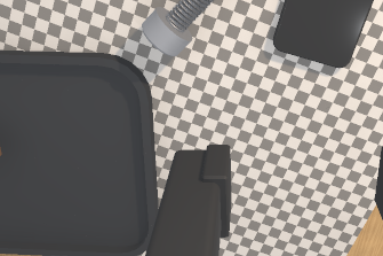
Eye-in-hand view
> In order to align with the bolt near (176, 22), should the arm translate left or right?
left
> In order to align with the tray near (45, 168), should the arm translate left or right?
left
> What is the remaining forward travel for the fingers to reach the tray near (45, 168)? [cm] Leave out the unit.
25.6
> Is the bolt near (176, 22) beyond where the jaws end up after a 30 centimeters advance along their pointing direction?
No
